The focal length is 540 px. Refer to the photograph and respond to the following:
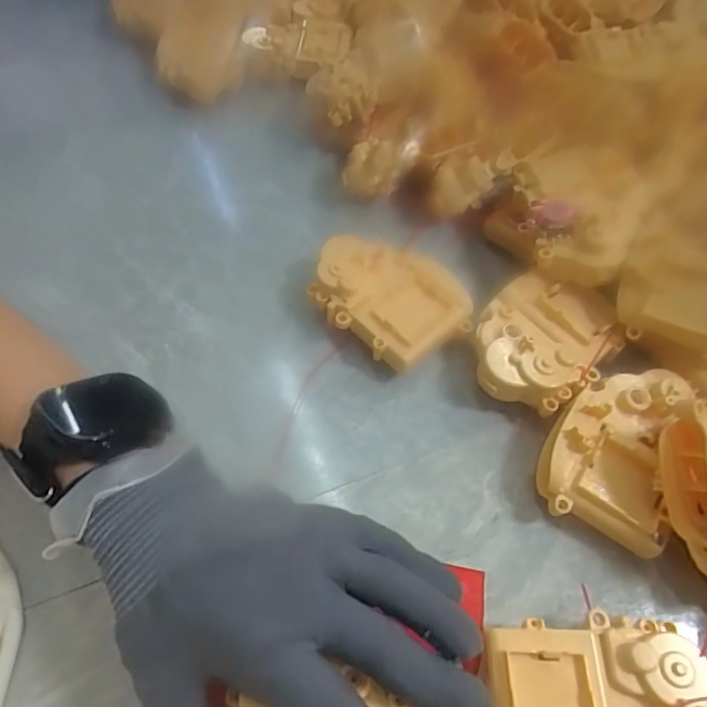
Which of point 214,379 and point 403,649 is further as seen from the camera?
point 214,379

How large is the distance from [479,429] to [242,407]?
143mm

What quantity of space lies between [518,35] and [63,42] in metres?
0.50

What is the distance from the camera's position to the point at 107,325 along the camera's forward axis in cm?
36.0

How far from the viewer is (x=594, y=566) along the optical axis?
278mm

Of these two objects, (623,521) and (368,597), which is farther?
(623,521)

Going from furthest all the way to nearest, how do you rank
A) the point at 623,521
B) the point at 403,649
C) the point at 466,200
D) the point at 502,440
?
the point at 466,200, the point at 502,440, the point at 623,521, the point at 403,649

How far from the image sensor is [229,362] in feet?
1.14

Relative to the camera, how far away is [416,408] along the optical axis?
32.8 centimetres

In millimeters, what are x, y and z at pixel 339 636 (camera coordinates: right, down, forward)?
(-5, 101, 193)

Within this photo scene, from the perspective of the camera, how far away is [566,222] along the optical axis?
32.3 cm

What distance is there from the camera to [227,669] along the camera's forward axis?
18.9cm

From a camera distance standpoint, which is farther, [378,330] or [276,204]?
[276,204]

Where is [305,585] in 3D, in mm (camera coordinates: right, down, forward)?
(-18, 85, 199)

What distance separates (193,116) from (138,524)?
1.409 ft

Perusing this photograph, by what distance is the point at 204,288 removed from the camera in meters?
0.38

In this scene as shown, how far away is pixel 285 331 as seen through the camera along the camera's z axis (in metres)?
0.36

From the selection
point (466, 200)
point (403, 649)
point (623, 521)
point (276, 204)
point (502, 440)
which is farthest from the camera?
point (276, 204)

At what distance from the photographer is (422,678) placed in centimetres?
19.2

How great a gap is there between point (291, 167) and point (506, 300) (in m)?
0.22

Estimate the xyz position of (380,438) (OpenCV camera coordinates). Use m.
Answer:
(0.016, 0.050, 0.318)

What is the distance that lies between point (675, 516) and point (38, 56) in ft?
2.43

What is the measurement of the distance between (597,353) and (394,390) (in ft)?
0.39
